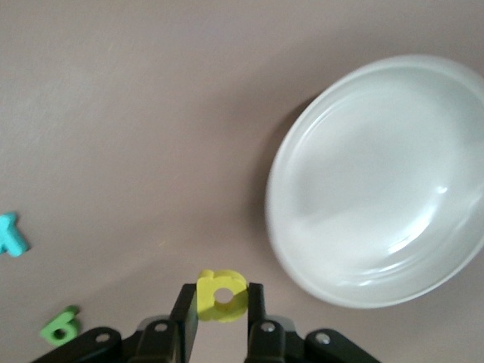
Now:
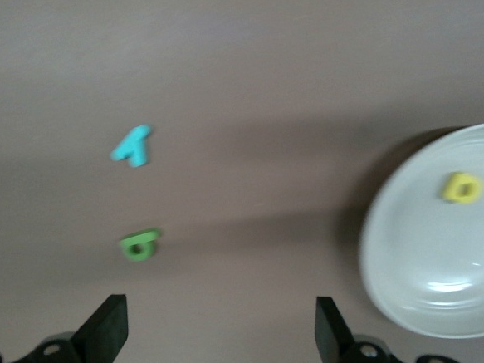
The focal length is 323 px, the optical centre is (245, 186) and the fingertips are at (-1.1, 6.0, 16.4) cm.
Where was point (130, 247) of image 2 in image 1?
[52, 333]
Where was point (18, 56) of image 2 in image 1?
out of view
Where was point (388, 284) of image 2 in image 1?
[314, 263]
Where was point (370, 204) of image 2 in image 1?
[266, 188]
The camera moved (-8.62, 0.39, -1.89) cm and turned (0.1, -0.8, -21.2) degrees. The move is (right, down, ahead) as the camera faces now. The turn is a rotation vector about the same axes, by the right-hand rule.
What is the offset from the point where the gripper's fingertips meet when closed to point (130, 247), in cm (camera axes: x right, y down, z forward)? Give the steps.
Same point in image 1: (52, 333)
Lens distortion: small
Without the rotation = (52, 333) rotated by (-0.1, 0.8, 21.2) degrees = (18, 254)
Disparity in x = 18 − 130 = -112 px
Pixels from centre = 18 − 245 = -227 px
Depth = (focal length × move right − pixels from centre × move ahead) / disparity = (323 × (-8.62) − (-227) × (-1.89)) / (-112) = (-2784.26 − 429.03) / (-112) = -3213.29 / (-112) = 28.7 cm
Right of the camera = (x − centre x) × depth / focal length = (130 − 245) × 28.7 / 323 = -10.2 cm
Down from the camera = (y − centre y) × depth / focal length = (247 − 186) × 28.7 / 323 = 5.4 cm
Offset = (right, down, depth) − fingertips = (-10.2, 5.4, 28.7) − (-1.1, 6.0, 16.4) = (-9.1, -0.6, 12.3) cm
Is that point where the fingertips would close? no
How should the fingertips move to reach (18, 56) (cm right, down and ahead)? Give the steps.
Same point in image 1: out of view, so can't triangulate
Depth by eye ≈ 23.9 cm
Right of the camera ≈ -17.0 cm
Down from the camera ≈ -9.8 cm
Offset = (right, down, depth) − fingertips = (-17.0, -9.8, 23.9) − (-1.1, 6.0, 16.4) = (-15.9, -15.8, 7.5) cm
Is that point where the fingertips would close? no
